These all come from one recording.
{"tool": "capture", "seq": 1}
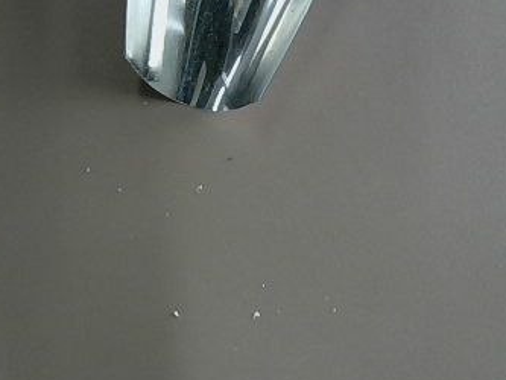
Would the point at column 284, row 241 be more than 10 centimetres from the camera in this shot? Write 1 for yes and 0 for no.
1
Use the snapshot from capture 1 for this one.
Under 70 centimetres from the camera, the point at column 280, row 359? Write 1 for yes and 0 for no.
1
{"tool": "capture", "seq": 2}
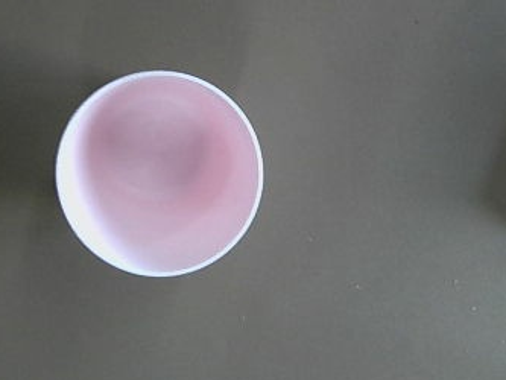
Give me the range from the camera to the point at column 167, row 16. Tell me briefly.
About 32.8 centimetres.
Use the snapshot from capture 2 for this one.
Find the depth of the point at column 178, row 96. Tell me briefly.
About 33.5 centimetres.
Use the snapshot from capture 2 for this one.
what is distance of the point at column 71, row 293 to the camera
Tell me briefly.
34.8 centimetres or so.
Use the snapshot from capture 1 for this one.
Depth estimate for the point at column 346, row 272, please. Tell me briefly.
34.9 centimetres, roughly.
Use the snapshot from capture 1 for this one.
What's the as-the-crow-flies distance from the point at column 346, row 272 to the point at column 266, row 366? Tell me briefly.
I get 6.1 centimetres.
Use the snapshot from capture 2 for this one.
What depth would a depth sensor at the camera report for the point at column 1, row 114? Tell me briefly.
Roughly 32.5 centimetres from the viewpoint.
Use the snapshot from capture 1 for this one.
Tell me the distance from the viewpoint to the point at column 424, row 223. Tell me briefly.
It's 34.7 centimetres away.
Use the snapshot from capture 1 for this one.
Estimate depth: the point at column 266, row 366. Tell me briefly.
Estimated at 35.2 centimetres.
